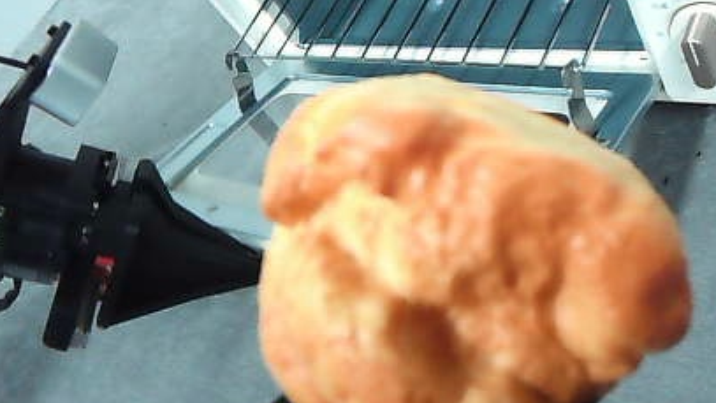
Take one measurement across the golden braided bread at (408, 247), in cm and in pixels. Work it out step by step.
True size: about 4.5 cm
Opposite edges: (272, 152), (608, 386)
Apparent size = sqrt((608 - 272)^2 + (386 - 152)^2) = 409 px
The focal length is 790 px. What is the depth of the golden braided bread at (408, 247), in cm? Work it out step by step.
Distance from the camera = focal length * true size / apparent size = 790 * 4.5 / 409 = 8.7 cm
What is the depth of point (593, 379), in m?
0.084
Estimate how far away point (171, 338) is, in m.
0.516
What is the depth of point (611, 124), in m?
0.403
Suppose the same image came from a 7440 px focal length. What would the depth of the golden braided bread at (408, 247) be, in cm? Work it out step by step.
Distance from the camera = focal length * true size / apparent size = 7440 * 4.5 / 409 = 81.9 cm
